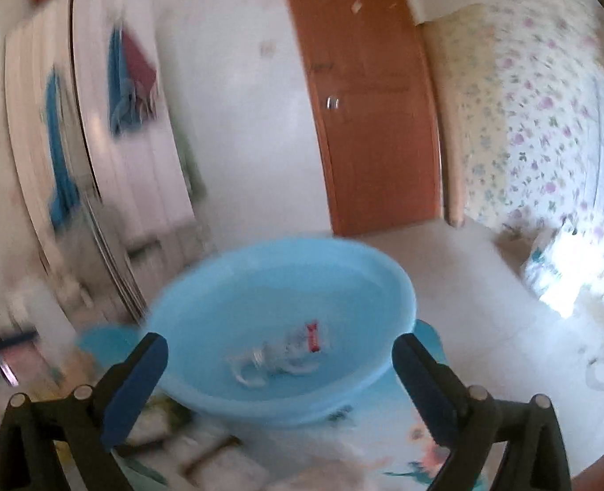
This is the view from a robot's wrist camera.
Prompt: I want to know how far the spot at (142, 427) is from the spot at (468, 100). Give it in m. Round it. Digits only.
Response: 1.97

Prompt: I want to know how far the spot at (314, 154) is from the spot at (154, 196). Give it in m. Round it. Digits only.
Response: 0.96

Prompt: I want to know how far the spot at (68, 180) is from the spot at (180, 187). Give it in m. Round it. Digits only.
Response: 0.45

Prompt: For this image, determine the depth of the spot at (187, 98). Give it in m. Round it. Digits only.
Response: 1.25

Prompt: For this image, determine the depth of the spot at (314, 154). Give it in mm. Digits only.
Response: 1548

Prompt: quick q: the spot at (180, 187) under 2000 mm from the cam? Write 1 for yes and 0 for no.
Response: 1

